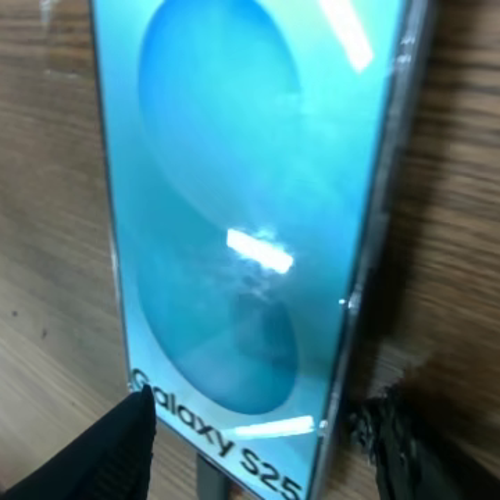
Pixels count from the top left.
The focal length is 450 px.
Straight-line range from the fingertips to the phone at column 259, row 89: 0.064 m.
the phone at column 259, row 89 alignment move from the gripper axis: Left by 0.001 m, up by 0.064 m.
